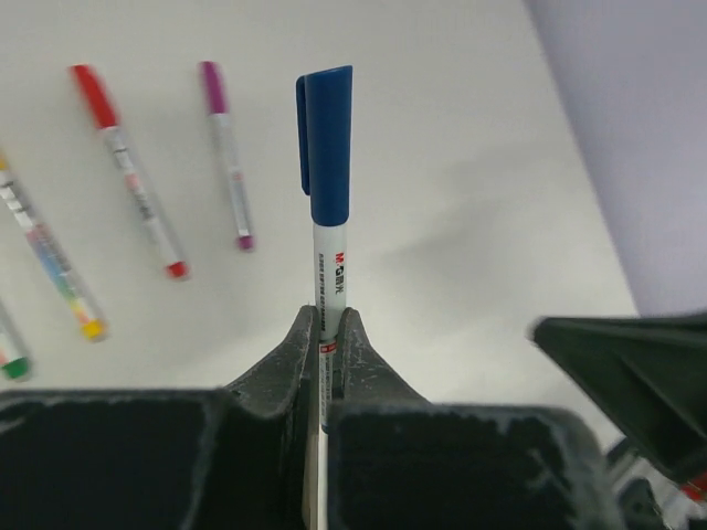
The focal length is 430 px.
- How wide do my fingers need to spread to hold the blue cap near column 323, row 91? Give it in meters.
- About 0.014m.
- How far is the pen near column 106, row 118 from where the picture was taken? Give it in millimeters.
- The camera is 263mm from the pen near column 106, row 118.
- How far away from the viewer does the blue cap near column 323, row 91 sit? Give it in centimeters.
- The depth is 10.2cm.
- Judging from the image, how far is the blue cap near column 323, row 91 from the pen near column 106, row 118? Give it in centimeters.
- About 22.2cm apart.
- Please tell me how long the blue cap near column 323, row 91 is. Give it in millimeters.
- About 40mm, I think.
